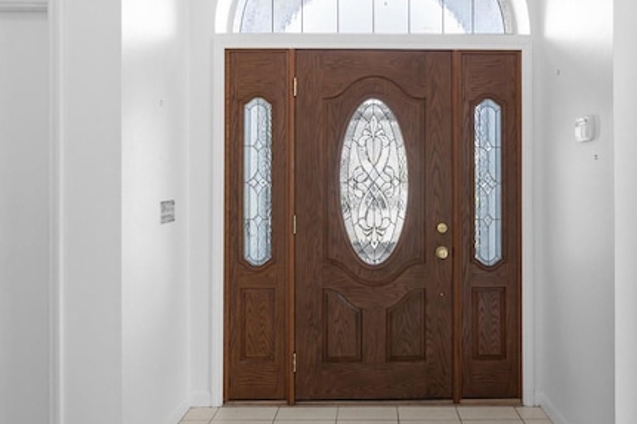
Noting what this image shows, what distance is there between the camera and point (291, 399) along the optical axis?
12.3ft

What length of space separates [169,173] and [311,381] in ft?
4.85

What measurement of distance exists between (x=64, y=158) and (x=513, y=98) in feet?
8.01

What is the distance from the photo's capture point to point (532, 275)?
3.58 m

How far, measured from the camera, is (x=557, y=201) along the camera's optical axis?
3.23m

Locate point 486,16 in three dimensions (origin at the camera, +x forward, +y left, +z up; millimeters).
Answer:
(3699, -1045, 1212)

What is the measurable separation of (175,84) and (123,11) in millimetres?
770

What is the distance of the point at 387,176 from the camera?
3.70 metres

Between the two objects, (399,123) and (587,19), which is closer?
(587,19)

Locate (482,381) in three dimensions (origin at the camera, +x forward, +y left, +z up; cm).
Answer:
(365, -98, -101)

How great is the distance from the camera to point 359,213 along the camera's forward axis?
372 cm

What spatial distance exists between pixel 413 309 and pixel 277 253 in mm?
879

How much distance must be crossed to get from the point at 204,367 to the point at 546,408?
199 centimetres

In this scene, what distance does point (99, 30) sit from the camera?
105 inches

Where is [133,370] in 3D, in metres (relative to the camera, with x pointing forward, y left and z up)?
(2.89, 0.82, -0.70)

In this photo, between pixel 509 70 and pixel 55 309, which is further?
pixel 509 70

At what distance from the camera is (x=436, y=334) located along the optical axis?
3677 millimetres

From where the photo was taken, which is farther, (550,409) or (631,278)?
(550,409)

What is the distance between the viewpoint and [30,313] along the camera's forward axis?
112 inches

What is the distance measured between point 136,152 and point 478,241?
6.54 ft

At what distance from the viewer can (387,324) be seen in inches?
146
